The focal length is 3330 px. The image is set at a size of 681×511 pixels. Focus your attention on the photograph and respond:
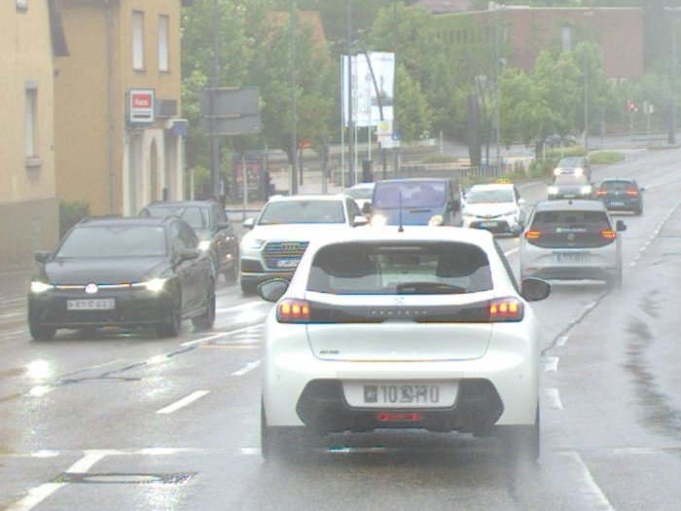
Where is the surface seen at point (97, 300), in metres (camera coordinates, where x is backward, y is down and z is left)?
(-40.15, 0.53, 2.91)

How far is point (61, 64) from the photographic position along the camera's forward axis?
230 feet

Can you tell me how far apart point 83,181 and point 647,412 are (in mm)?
47733

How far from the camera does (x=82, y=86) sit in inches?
2830

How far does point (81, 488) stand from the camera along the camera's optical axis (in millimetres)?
18207

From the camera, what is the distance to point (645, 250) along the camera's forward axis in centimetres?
5639

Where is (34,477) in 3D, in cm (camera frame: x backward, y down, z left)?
(-1901, 125, 174)

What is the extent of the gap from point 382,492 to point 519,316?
1413mm

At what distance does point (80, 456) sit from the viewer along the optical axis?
2077cm

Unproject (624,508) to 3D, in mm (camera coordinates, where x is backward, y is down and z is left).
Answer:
(-16701, 1262, -1424)

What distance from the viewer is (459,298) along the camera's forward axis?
19.2 meters

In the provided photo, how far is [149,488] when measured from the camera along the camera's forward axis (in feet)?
59.9

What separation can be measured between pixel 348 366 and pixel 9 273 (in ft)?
146

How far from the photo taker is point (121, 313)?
132 ft

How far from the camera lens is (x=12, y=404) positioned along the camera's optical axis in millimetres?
26438

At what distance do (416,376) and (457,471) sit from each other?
2.54ft
